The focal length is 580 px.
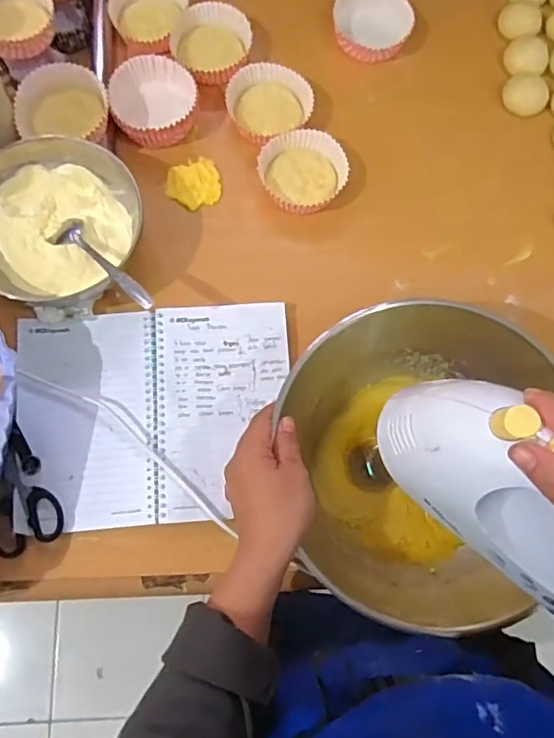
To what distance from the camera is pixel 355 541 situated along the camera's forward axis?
514 millimetres

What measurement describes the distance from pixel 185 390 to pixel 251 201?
8.90 inches

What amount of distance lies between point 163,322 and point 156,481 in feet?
0.52

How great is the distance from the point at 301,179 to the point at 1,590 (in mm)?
499

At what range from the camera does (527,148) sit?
0.67m

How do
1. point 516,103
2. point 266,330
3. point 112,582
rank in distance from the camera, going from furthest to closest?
point 516,103
point 266,330
point 112,582

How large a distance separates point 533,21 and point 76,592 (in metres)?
0.82

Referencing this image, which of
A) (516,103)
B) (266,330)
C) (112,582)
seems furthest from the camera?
(516,103)

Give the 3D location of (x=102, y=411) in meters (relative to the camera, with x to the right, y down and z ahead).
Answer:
(-0.168, 0.041, 0.555)

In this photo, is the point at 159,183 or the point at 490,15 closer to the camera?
the point at 159,183

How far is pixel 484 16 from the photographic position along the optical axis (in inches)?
27.64

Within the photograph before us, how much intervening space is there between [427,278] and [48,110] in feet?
1.42

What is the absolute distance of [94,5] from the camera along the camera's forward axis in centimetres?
67.3

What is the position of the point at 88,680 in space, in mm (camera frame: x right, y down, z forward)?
(-380, 627, 1161)

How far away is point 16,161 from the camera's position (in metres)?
0.56

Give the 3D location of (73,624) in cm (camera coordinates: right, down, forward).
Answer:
(-41.6, 52.2, 117.8)

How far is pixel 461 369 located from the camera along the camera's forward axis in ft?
1.79

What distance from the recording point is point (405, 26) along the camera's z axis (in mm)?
684

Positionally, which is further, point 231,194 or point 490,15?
point 490,15

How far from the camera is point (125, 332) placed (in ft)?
1.90

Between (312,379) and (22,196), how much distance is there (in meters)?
0.35

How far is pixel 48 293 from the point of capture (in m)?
0.56
